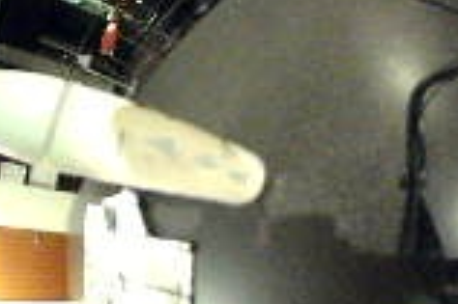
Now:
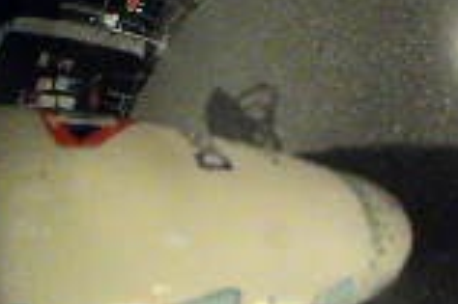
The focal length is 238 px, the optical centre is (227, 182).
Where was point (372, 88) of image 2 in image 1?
[250, 104]
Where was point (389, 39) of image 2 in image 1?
[261, 77]
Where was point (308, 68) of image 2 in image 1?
[222, 99]
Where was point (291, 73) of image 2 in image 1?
[213, 103]
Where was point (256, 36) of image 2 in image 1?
[198, 82]
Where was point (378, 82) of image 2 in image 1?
[253, 101]
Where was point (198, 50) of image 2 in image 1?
[162, 92]
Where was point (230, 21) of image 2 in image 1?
[184, 72]
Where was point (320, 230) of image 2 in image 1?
[193, 135]
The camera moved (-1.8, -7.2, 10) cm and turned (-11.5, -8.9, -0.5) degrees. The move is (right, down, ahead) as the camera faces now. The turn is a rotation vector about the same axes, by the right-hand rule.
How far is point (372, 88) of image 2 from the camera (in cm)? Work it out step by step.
Same point in image 1: (250, 104)
Lens distortion: too large to triangulate
Depth ≈ 10.3 cm
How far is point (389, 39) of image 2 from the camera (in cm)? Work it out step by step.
Same point in image 1: (261, 77)
Lens distortion: too large to triangulate
Depth ≈ 9.1 cm
